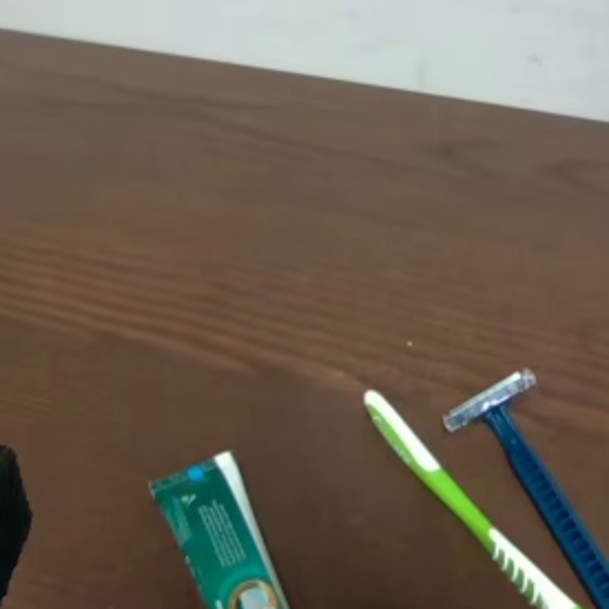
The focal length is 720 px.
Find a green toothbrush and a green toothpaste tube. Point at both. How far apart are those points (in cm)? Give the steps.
Green toothbrush: at (537, 587), depth: about 24.5 cm
Green toothpaste tube: at (202, 499), depth: about 26.4 cm
Offset in the image plane: about 12.0 cm
Depth offset = 26.4 - 24.5 = 1.9 cm
Total distance = sqrt(offset in the image plane^2 + depth offset^2) = sqrt(12.0^2 + 1.9^2) = 12.1 cm
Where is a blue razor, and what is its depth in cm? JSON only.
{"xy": [601, 583], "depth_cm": 25.2}
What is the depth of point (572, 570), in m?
0.260
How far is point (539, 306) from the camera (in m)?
0.390
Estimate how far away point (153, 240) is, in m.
0.412
